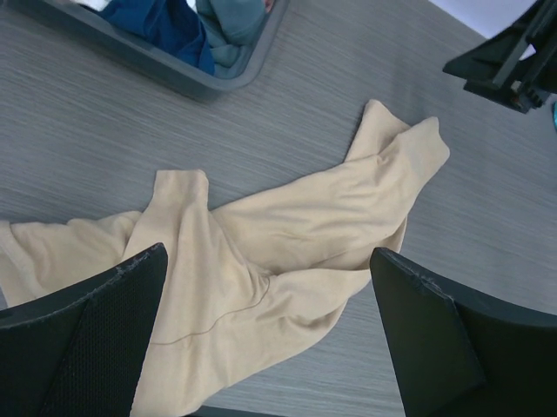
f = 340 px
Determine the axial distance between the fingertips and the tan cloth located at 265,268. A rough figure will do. Around 12 cm
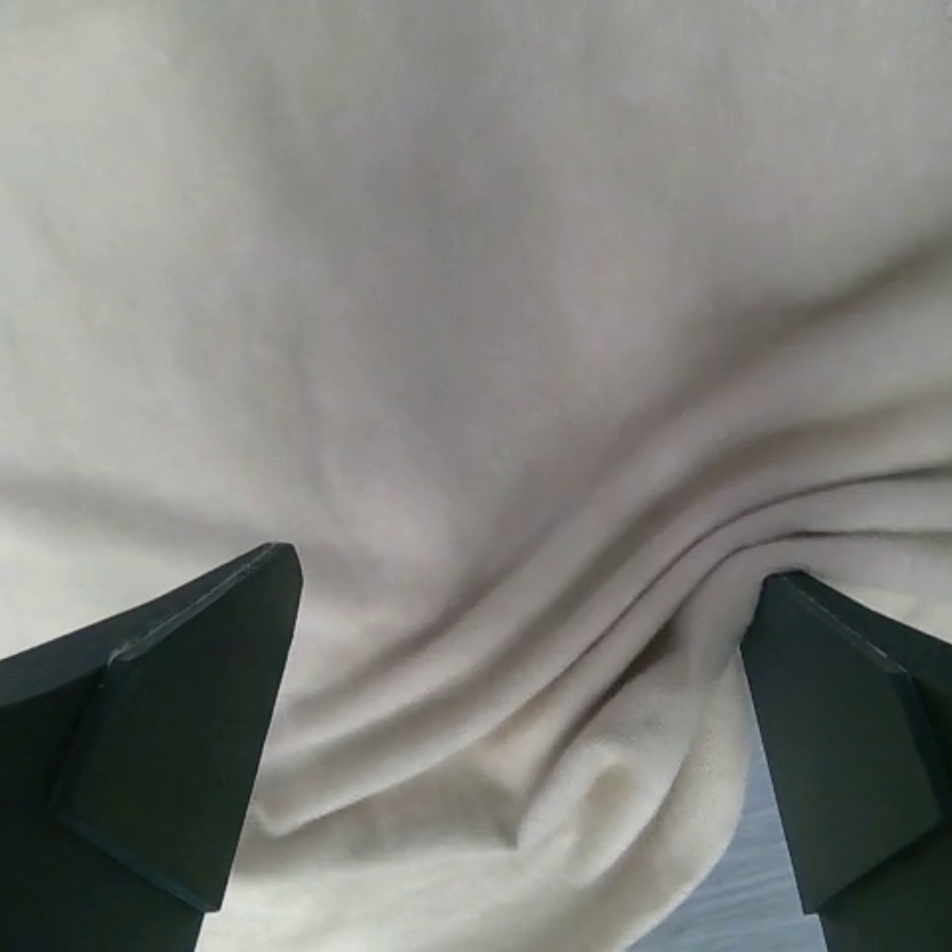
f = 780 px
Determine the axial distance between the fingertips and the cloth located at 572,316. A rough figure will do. Around 4 cm
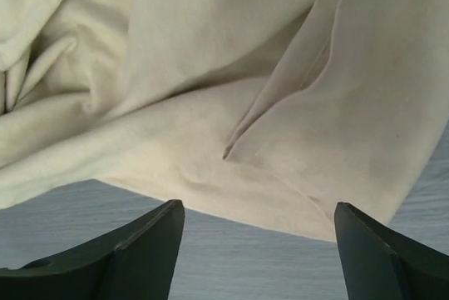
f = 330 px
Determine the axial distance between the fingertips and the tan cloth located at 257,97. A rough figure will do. Around 6 cm
